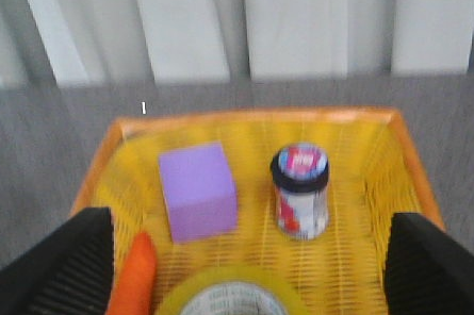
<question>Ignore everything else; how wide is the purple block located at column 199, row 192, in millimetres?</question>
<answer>About 59 millimetres.</answer>
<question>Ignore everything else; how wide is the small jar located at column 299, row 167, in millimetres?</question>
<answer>About 41 millimetres.</answer>
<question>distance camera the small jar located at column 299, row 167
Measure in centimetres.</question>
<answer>About 43.2 centimetres.</answer>
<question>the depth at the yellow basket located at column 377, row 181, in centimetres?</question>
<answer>About 49.1 centimetres.</answer>
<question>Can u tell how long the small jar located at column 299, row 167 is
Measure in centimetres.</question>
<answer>About 8.5 centimetres.</answer>
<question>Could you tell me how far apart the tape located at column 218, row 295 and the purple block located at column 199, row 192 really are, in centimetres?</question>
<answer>About 8.8 centimetres.</answer>
